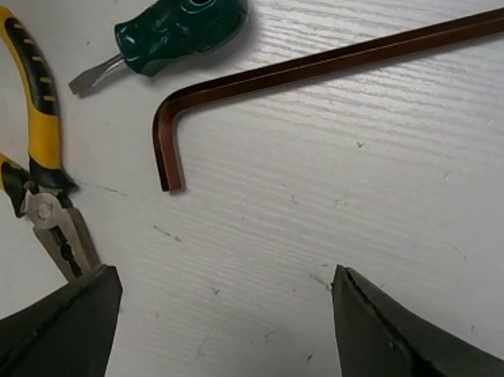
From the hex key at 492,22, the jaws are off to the left as seen in the photo.
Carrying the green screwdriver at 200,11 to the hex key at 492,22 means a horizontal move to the right in the frame.
